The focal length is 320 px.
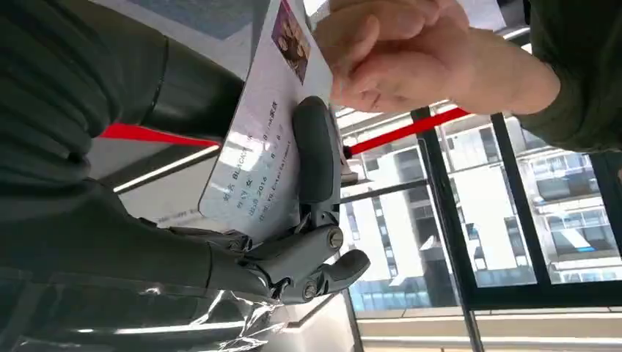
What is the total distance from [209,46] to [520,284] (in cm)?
294.0

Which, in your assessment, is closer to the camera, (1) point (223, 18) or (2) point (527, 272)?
(1) point (223, 18)

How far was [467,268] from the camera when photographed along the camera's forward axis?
9.129ft

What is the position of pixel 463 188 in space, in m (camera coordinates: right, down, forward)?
(1.385, 0.098, 2.890)

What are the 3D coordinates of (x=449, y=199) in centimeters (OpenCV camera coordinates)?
(123.3, 18.8, 283.6)

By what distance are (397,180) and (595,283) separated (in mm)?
1723

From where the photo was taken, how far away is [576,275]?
2.405 metres

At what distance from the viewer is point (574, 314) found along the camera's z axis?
8.406 feet

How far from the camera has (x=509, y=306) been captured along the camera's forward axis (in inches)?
103.37

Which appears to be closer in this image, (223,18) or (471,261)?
(223,18)

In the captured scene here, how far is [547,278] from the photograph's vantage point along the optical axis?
2.499 metres

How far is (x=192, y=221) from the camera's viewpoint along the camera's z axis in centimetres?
329.2

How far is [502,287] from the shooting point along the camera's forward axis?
2.656 metres

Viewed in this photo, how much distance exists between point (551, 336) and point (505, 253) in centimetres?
78.1

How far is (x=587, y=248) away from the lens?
2.378m

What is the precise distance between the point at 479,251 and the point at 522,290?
0.429 metres
